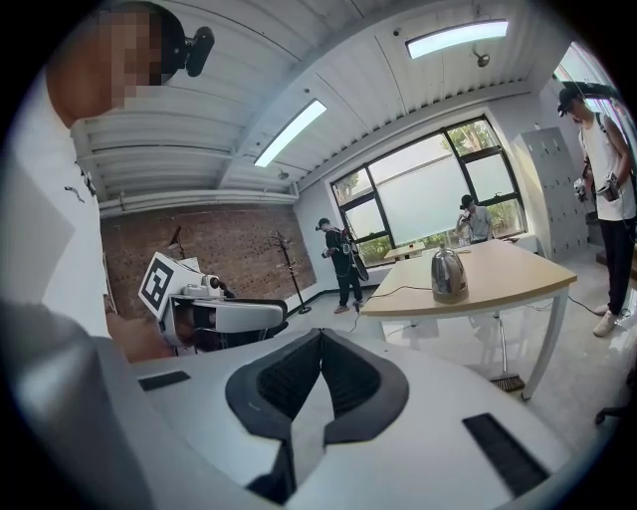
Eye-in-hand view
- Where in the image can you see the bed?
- no bed in this image
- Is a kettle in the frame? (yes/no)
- yes
